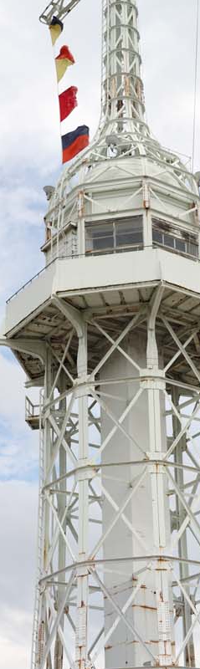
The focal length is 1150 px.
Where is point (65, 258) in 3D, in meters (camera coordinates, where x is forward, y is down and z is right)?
(40.58, -2.67, -1.21)

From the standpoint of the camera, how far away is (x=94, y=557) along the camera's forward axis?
1455 inches

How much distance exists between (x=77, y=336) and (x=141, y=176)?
635 centimetres

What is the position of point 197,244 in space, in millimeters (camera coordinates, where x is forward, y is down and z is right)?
(42909, -3360, 3622)

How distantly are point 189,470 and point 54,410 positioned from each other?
20.3ft

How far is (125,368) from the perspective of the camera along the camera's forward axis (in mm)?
40791

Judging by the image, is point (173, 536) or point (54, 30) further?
point (54, 30)

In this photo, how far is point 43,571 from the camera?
39.4 meters

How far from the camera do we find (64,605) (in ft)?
124

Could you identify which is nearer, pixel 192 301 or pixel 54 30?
pixel 192 301

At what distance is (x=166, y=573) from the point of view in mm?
35964

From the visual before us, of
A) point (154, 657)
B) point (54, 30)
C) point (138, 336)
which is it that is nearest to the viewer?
point (154, 657)

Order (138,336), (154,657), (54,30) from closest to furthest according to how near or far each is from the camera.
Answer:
(154,657) < (138,336) < (54,30)

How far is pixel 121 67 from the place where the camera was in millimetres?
48972

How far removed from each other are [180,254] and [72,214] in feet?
14.4

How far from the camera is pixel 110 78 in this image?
1930 inches

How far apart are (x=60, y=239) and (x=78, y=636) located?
14833 millimetres

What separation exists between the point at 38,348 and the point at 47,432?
3.59m

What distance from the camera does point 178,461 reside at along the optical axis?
4375cm

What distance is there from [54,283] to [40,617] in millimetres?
11353

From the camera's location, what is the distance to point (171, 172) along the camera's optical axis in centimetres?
4390

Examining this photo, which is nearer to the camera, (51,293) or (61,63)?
(51,293)

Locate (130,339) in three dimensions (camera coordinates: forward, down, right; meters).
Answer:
(41.27, 0.19, 1.08)
